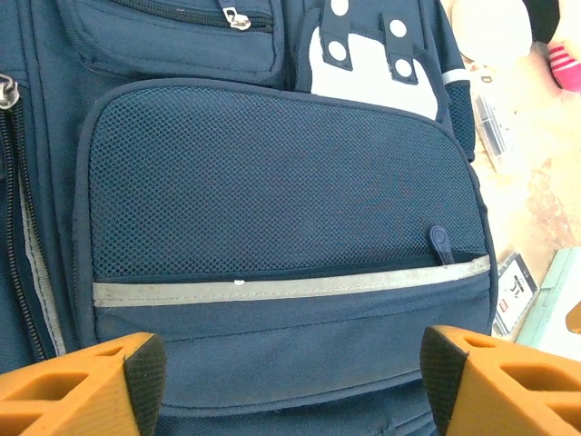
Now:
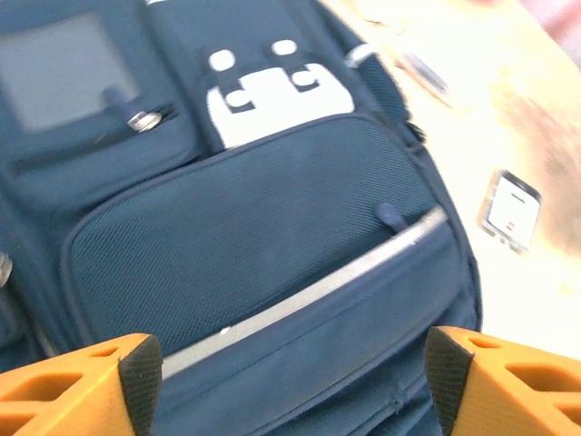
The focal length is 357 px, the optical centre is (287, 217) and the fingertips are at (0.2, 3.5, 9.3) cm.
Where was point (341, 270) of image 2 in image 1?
[383, 274]
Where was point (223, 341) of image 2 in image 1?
[232, 294]
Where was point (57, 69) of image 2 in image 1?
out of view
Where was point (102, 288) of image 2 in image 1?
[120, 170]
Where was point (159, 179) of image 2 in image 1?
[230, 85]
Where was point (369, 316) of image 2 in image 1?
[387, 335]
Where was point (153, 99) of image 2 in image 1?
[256, 2]
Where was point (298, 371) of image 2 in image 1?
[297, 361]
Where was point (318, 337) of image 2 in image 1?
[329, 333]
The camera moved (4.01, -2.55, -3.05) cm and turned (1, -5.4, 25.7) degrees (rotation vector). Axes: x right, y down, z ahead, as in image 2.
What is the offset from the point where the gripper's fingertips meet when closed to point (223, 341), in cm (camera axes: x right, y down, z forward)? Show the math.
Same point in image 1: (232, 294)
Lens distortion: small
With the camera's turn undone = (232, 294) rotated by (-1, 5.4, -25.7) degrees = (305, 309)
Disparity in x = 305 − 223 = 82 px
Pixels from centre = 305 − 287 = 18 px
Depth = (focal length × move right − pixels from centre × move ahead) / disparity = (357 × 4.01 − 18 × (-3.05)) / 82 = (1431.57 − (-54.9)) / 82 = 1486.47 / 82 = 18.1 cm
Right of the camera = (x − centre x) × depth / focal length = (223 − 287) × 18.1 / 357 = -3.2 cm
Down from the camera = (y − centre y) × depth / focal length = (341 − 217) × 18.1 / 357 = 6.3 cm
From the fingertips = (right, down, depth) − fingertips = (-3.2, 6.3, 18.1) − (0.2, 3.5, 9.3) = (-3.4, 2.8, 8.8) cm
Between the fingers? no
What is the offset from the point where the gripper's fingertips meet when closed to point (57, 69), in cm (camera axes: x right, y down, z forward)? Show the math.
Same point in image 1: out of view, so can't triangulate
Depth ≈ 24.7 cm
Right of the camera ≈ -16.1 cm
Down from the camera ≈ -10.4 cm
From the fingertips = (right, down, depth) − fingertips = (-16.1, -10.4, 24.7) − (0.2, 3.5, 9.3) = (-16.3, -13.9, 15.4) cm
Between the fingers? no
